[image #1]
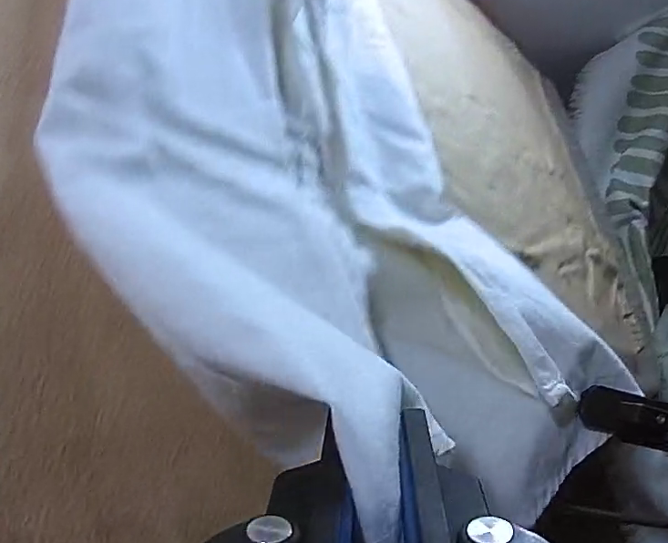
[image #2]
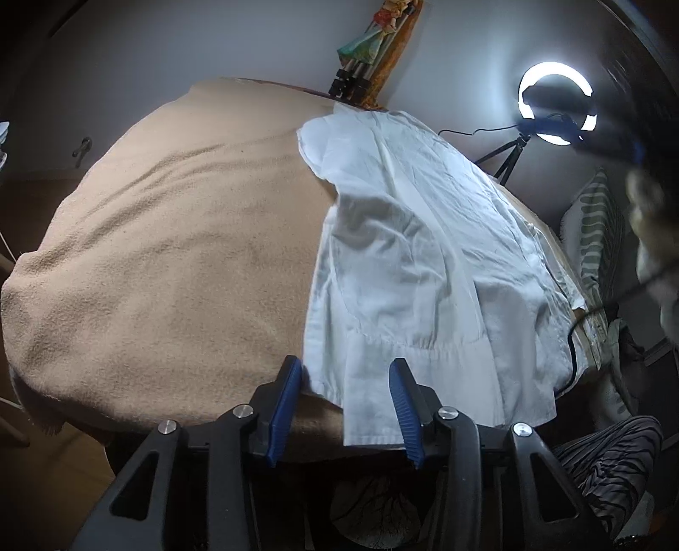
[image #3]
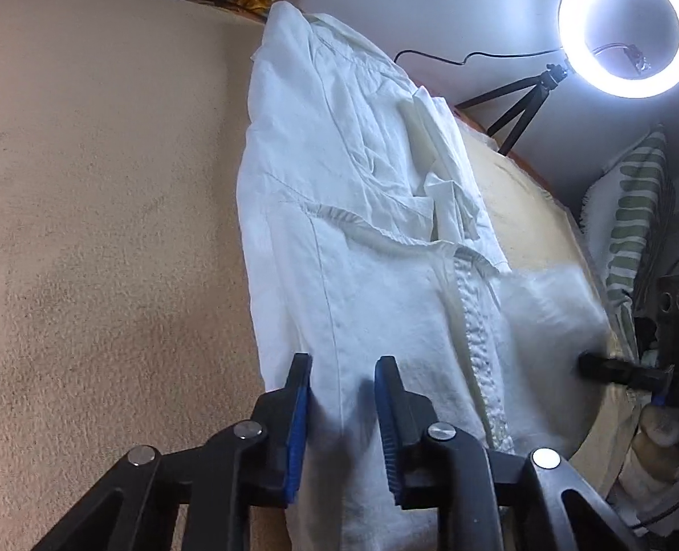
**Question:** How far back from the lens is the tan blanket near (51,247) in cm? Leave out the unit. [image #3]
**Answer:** 10.3

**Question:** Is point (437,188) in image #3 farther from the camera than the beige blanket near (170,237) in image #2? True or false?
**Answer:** True.

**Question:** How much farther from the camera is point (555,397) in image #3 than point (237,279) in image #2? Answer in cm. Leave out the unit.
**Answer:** 6.2

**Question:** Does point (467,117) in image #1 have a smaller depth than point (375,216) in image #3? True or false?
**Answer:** False.

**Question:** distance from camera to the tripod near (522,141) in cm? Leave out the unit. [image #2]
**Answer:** 51.6

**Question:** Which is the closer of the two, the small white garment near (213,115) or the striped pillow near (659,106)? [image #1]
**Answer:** small white garment

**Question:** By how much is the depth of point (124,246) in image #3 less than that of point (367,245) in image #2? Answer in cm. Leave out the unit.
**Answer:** 4.4

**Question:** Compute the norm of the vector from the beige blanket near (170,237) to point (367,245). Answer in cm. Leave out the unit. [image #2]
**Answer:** 12.7

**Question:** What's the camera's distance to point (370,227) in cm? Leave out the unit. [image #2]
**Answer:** 17.3

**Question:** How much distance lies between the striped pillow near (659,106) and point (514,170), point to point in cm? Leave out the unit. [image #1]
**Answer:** 55.2

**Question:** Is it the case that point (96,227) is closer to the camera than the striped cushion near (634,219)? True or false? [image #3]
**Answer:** True.

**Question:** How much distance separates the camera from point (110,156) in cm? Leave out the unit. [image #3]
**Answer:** 13.4

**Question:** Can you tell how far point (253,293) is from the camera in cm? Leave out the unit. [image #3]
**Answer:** 14.6

